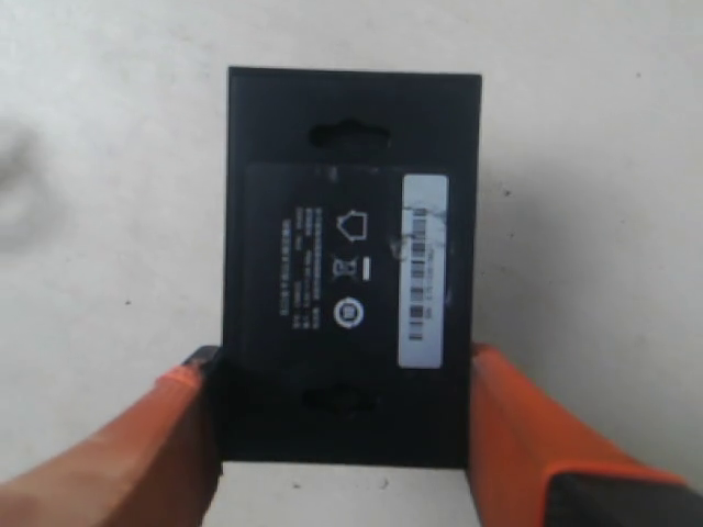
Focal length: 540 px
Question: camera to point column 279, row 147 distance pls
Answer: 10.9 centimetres

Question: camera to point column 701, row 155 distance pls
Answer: 17.1 centimetres

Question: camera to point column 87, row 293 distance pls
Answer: 18.1 centimetres

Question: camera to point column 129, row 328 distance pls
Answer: 18.1 centimetres

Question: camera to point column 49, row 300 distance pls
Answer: 18.1 centimetres

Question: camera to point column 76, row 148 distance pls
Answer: 17.7 centimetres

